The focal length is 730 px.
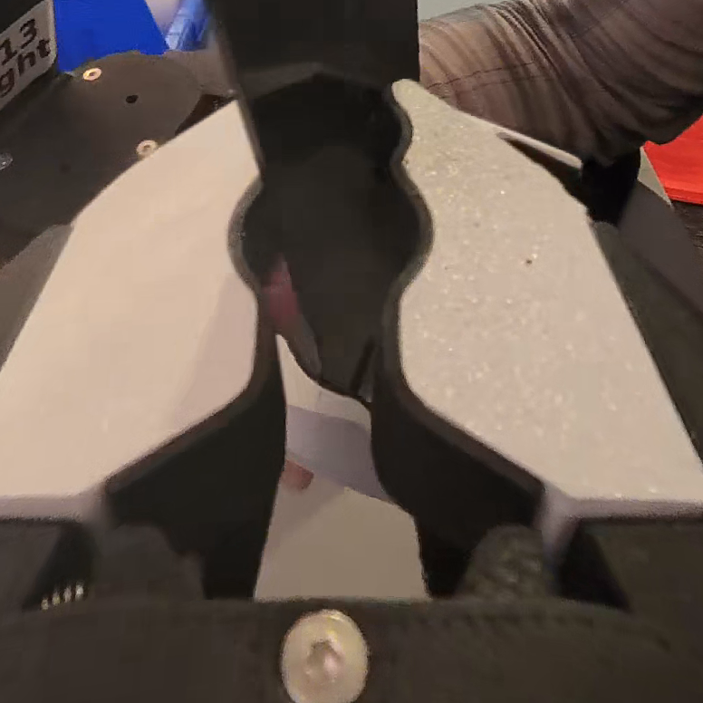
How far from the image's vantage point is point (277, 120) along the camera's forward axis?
94mm

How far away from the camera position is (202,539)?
81mm

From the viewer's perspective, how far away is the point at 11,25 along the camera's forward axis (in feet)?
0.574

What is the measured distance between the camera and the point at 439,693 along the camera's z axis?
55 mm

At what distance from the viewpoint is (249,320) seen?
8.1 cm

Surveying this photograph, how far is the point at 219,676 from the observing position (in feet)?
0.182

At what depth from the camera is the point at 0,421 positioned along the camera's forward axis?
0.072m
